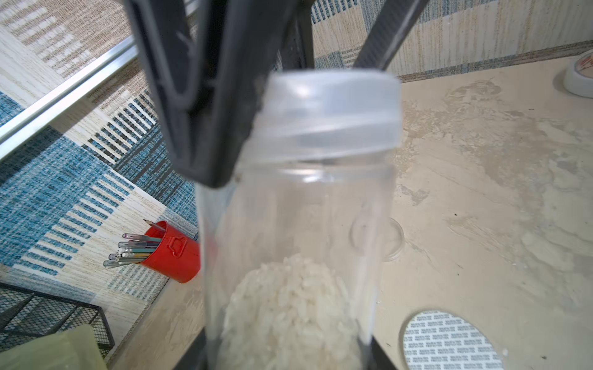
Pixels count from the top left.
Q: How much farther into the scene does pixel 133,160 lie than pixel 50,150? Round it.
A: 9 centimetres.
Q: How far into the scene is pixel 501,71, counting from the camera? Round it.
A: 39 centimetres.
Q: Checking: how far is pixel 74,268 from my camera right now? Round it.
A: 42 centimetres.
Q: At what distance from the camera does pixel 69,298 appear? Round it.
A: 42 centimetres.
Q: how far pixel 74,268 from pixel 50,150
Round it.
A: 22 centimetres.
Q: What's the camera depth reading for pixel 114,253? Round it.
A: 47 centimetres.
